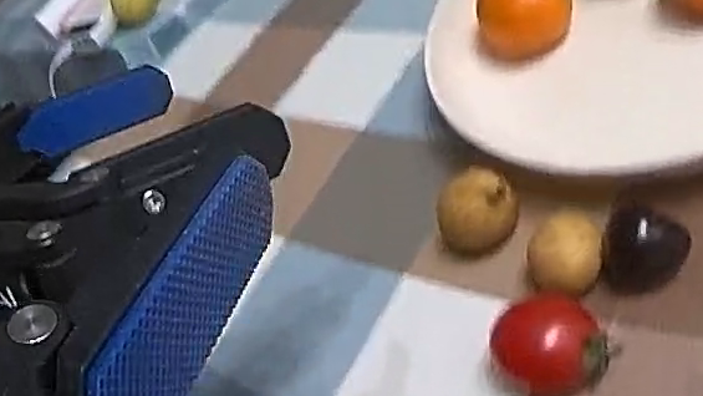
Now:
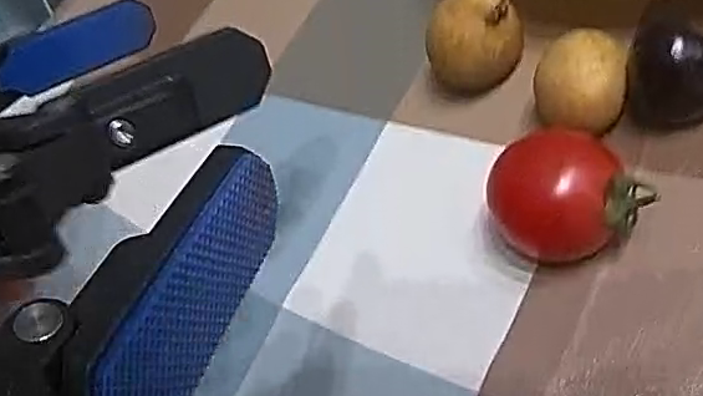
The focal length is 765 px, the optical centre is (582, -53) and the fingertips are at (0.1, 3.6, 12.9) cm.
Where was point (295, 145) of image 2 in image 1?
[323, 288]
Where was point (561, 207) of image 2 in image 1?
[549, 353]
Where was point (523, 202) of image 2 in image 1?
[518, 349]
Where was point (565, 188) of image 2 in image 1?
[553, 339]
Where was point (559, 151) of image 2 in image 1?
[547, 310]
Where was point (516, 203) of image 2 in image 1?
[513, 349]
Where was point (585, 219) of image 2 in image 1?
[568, 362]
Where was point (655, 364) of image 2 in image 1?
out of view
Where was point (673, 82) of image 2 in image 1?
[638, 259]
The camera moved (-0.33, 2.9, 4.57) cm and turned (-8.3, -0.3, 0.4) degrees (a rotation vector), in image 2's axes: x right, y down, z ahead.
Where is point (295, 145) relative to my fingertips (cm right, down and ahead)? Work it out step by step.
Same point in image 1: (323, 288)
Lens distortion: too large to triangulate
Depth by eye ~ 23.3 cm
Right of the camera ~ -9.5 cm
Down from the camera ~ 6.5 cm
From the fingertips = (right, down, depth) - fingertips = (-9.5, 6.5, 23.3) - (0.1, 3.6, 12.9) = (-9.6, 2.9, 10.4) cm
Would the fingertips close on that exact spot? no
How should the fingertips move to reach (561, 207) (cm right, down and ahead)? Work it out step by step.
Same point in image 1: (549, 353)
Lens distortion: too large to triangulate
Depth by eye ~ 16.1 cm
Right of the camera ~ -0.5 cm
Down from the camera ~ 5.7 cm
From the fingertips = (right, down, depth) - fingertips = (-0.5, 5.7, 16.1) - (0.1, 3.6, 12.9) = (-0.6, 2.1, 3.2) cm
Would the fingertips close on that exact spot? no
